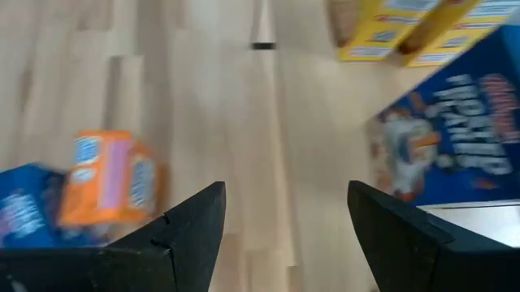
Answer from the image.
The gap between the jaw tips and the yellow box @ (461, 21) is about 18.7 centimetres.
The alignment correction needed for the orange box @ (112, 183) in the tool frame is 12.9 centimetres left and 4.3 centimetres down.
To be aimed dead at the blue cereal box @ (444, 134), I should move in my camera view up.
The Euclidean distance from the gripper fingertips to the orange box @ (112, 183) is 16.0 centimetres.
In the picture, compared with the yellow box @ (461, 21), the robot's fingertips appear lower.
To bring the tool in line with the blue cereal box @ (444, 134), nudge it right.
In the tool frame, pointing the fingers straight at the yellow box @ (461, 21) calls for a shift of 13.0 centimetres right and 7.4 centimetres up.
